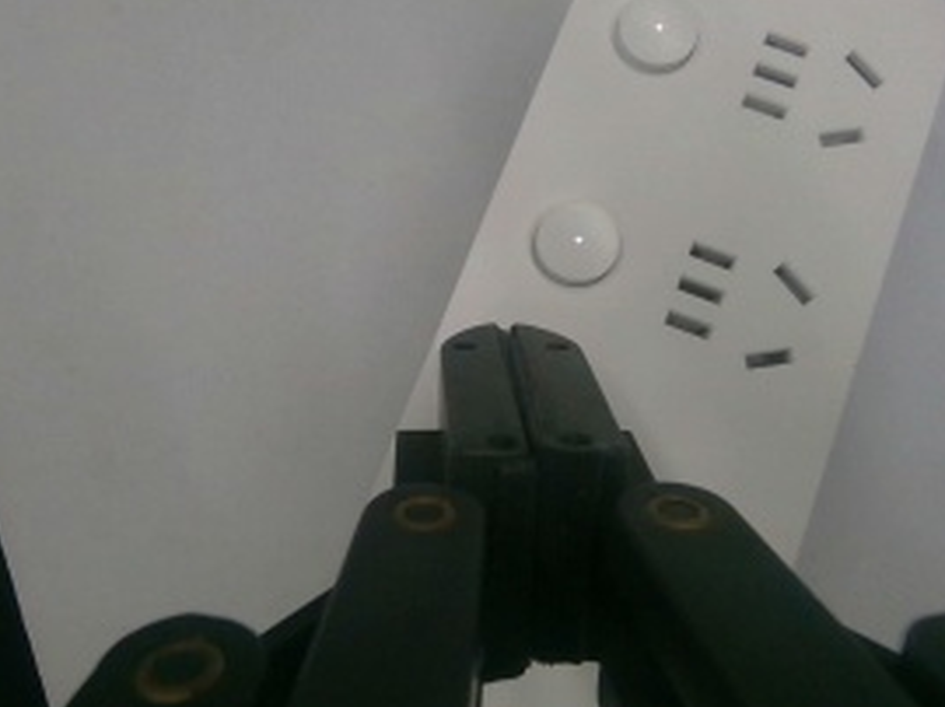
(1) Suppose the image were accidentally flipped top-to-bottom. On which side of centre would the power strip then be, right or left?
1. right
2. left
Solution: 1
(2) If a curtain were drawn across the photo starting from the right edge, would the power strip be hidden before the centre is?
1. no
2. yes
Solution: 2
